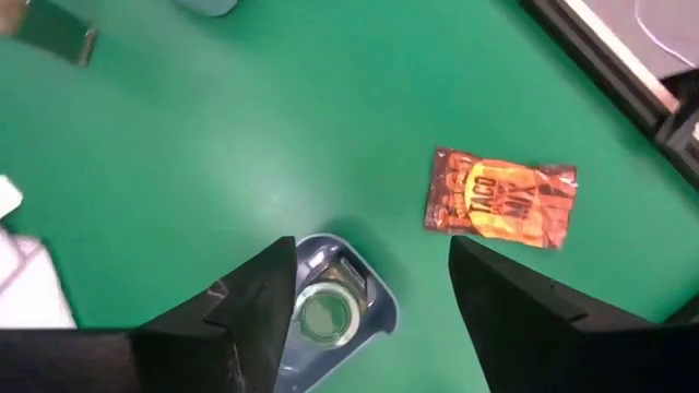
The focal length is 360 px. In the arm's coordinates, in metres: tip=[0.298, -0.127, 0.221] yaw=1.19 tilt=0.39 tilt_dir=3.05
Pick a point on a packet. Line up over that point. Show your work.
Packet: pixel (500, 200)
Where the gripper would land: (387, 216)
Gap right in the picture ≈ 0.102 m
Gap up in the picture ≈ 0.015 m
Picture right, in the arm's axes = (cos(yaw), sin(yaw)) = (cos(1.19), sin(1.19)) = (0.372, 0.928)
Picture up, in the arm's axes = (-sin(yaw), cos(yaw)) = (-0.928, 0.372)
Move = gap right × picture right + gap up × picture up = 0.102 × (0.372, 0.928) + 0.015 × (-0.928, 0.372) = (0.024, 0.100) m
New position = tip + move = (0.298, -0.127) + (0.024, 0.100) = (0.322, -0.027) m
Length of the move = √(0.024² + 0.100²) = 0.103 m
Lined up to begin with (within 0.02 m)? 0.103 ≥ 0.02, so no
